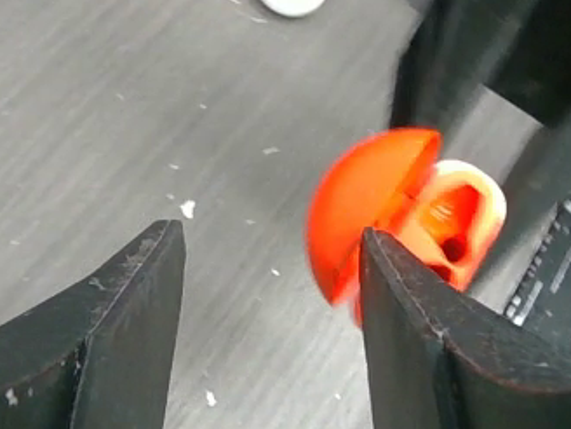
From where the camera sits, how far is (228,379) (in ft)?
1.243

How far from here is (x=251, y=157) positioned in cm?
42.1

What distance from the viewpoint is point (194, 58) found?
1.414ft

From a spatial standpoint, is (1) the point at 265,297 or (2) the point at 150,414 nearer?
(2) the point at 150,414

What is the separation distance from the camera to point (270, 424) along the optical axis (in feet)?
1.238

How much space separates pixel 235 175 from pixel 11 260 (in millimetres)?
136

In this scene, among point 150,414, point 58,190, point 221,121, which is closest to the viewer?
point 150,414

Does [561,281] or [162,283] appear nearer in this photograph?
[162,283]

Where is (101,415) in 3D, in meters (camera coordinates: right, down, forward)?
(-0.022, 0.024, 0.082)

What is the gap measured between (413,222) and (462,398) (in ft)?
0.311

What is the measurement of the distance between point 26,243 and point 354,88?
8.99 inches

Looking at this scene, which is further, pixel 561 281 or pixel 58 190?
pixel 561 281

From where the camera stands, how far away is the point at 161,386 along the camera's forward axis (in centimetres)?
12.5

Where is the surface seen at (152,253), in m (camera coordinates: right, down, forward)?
(-0.023, 0.007, 0.120)

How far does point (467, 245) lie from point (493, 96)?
1.139 feet

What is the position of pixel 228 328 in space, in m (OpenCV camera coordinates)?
(-0.032, 0.063, 0.387)

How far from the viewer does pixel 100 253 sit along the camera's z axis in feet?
1.248

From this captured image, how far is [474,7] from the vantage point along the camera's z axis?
0.164 metres

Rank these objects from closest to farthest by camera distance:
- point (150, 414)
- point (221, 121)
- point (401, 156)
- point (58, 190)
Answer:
point (150, 414) < point (401, 156) < point (58, 190) < point (221, 121)

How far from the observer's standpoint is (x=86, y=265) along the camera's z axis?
0.377m

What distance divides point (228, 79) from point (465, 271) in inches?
11.78

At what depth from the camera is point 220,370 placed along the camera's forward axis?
37.9cm

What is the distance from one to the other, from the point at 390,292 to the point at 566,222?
399 millimetres
